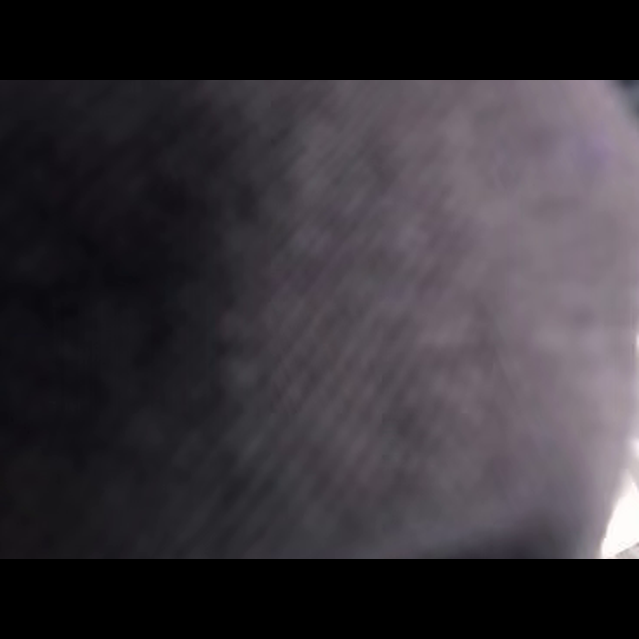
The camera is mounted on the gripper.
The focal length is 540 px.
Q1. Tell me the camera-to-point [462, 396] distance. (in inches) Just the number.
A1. 2.8

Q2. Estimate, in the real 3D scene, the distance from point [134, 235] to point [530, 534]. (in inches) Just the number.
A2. 2.5

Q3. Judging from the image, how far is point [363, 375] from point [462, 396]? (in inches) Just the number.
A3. 0.6

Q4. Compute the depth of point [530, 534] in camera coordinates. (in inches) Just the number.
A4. 3.0

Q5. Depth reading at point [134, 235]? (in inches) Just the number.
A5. 2.0

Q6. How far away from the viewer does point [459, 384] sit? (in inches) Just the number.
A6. 2.8

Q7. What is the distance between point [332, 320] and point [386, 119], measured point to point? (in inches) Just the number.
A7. 1.0

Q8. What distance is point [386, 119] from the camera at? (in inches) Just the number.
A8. 2.6

